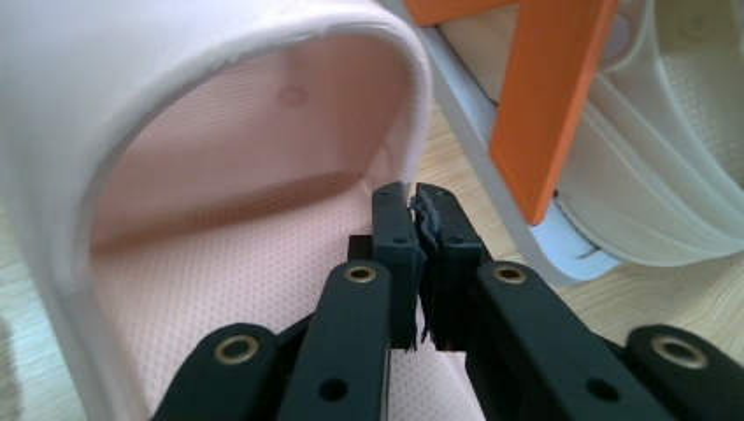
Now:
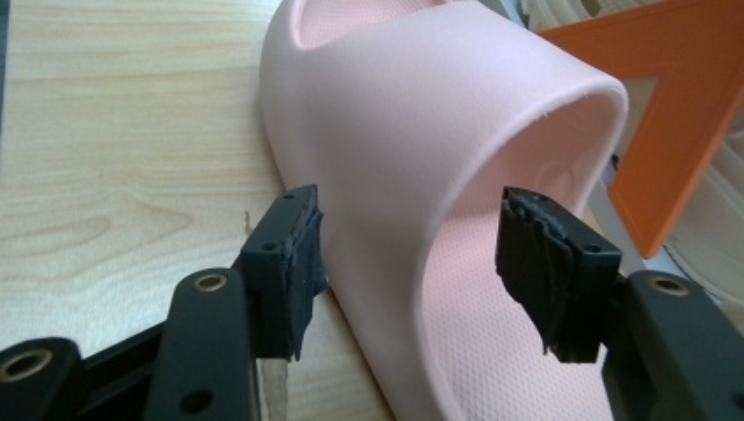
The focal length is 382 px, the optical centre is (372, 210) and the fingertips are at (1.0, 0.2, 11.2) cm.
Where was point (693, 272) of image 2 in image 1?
[589, 233]
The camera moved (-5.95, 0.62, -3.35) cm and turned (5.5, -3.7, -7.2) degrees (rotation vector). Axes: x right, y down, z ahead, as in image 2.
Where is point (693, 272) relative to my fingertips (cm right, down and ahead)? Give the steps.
Same point in image 1: (589, 233)
Lens distortion: small
Without the rotation = (589, 233) rotated by (-5.5, 3.7, 7.2) degrees = (619, 302)
Disparity in x = 619 − 693 = -74 px
Pixels from centre = 619 − 372 = 247 px
Depth = (focal length × move right − pixels from centre × move ahead) ÷ disparity = (382 × (-5.95) − 247 × (-3.35)) ÷ (-74) = (-2272.9 − (-827.45)) ÷ (-74) = -1445.45 ÷ (-74) = 19.5 cm
Right of the camera ≈ 16.6 cm
Down from the camera ≈ 3.2 cm
Offset = (right, down, depth) − fingertips = (16.6, 3.2, 19.5) − (1.0, 0.2, 11.2) = (15.6, 3.0, 8.3) cm
Is that point where the fingertips would close? no
